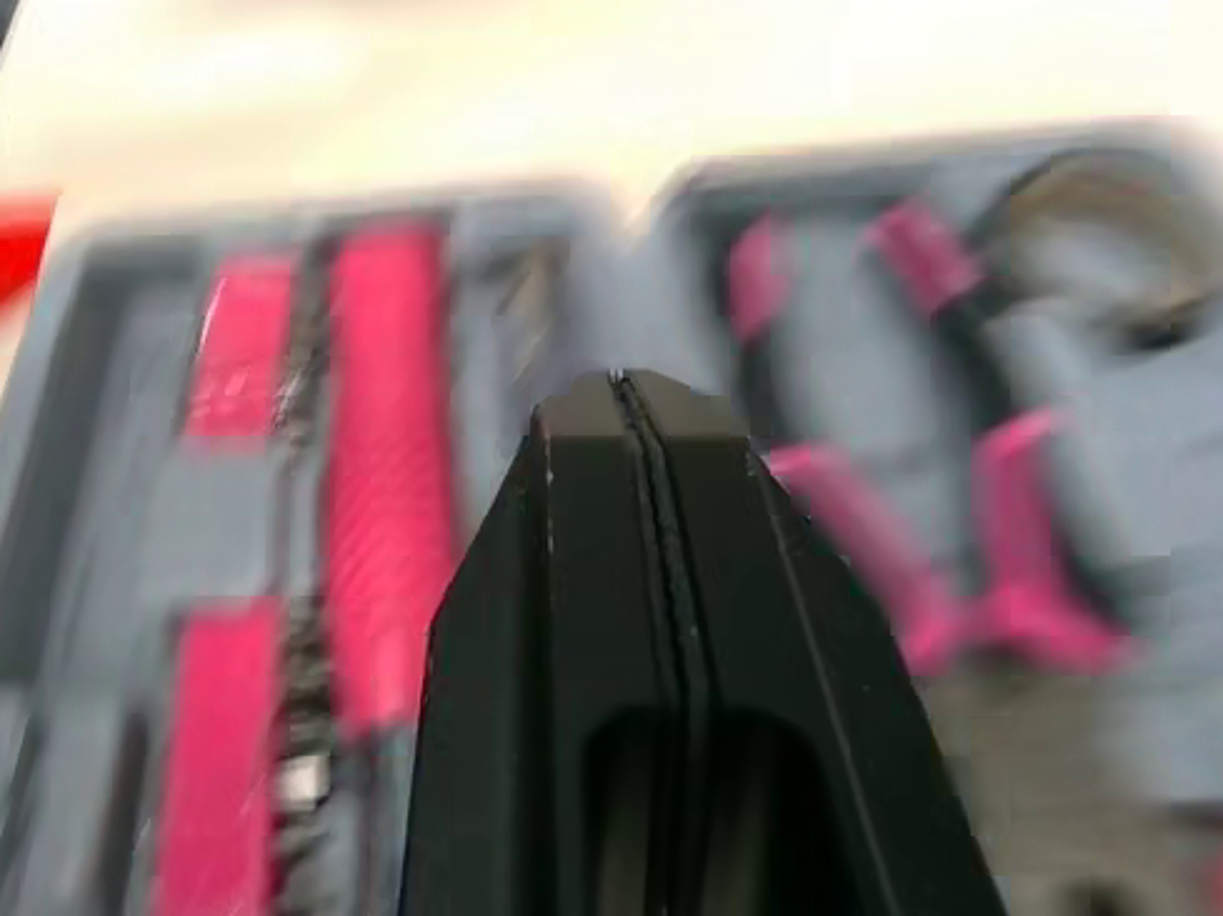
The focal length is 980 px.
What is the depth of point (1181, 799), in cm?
13.3
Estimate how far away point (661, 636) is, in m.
0.061
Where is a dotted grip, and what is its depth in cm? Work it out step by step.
Position in the image: (388, 476)
Opposite edges: (326, 483), (451, 483)
Size in the image = 451 - 326 = 125 px
Physical size ≈ 2.2 cm
Depth = focal length × physical size / size in the image = 980 × 2.2 / 125 = 17.2 cm
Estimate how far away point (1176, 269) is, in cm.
20.0
